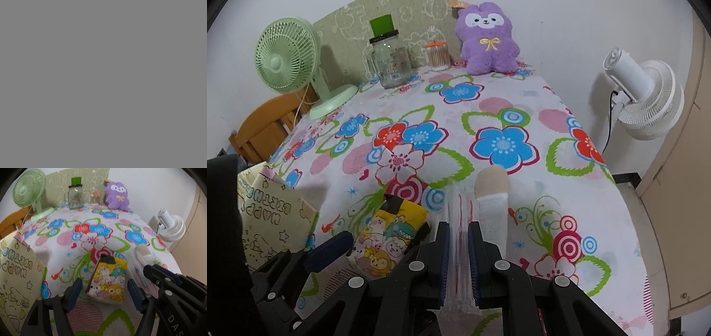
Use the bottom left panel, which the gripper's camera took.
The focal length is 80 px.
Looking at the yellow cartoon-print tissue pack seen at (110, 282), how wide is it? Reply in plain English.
Best guess: 4.9 centimeters.
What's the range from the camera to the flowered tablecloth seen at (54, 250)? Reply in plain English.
Somewhere near 16.1 centimeters.
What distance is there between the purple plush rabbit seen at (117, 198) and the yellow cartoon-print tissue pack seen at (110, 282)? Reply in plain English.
I'd say 41.3 centimeters.
